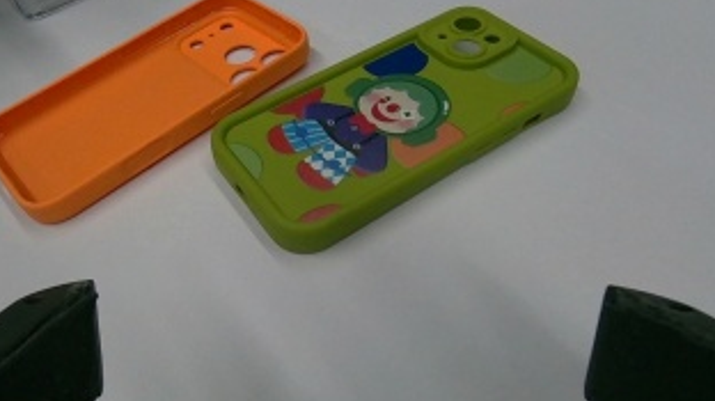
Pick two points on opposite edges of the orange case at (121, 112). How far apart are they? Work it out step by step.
True span: about 15.5 cm
Endpoints: (5, 183), (282, 16)
Apparent span = sqrt((282 - 5)^2 + (183 - 16)^2) = 323 px
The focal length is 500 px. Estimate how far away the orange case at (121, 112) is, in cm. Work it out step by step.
Depth = focal length * true span / apparent span = 500 * 15.5 / 323 = 24.0 cm
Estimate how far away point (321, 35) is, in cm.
25.9
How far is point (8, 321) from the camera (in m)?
0.073
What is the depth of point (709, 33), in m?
0.227
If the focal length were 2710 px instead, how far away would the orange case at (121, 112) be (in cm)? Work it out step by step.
Depth = focal length * true span / apparent span = 2710 * 15.5 / 323 = 130.0 cm
